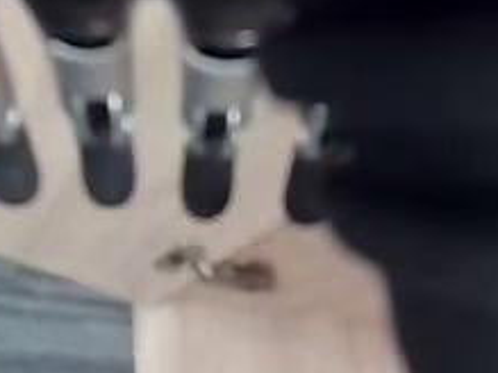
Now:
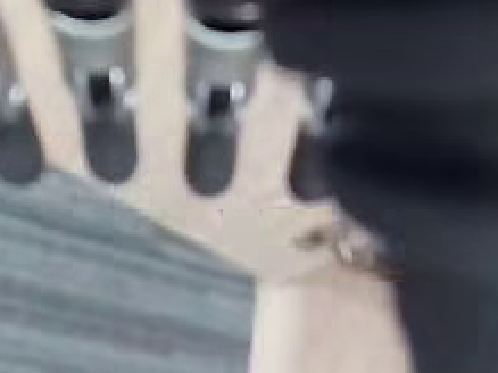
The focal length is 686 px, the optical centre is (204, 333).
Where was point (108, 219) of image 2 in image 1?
out of view
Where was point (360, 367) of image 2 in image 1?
out of view
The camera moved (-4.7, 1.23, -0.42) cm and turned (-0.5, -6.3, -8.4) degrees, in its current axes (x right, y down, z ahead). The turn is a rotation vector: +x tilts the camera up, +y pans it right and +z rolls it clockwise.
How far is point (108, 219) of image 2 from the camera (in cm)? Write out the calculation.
In image 1: out of view, so can't triangulate
Depth ≈ 65.8 cm
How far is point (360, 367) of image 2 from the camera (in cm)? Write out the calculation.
In image 1: out of view, so can't triangulate
Depth ≈ 67.7 cm
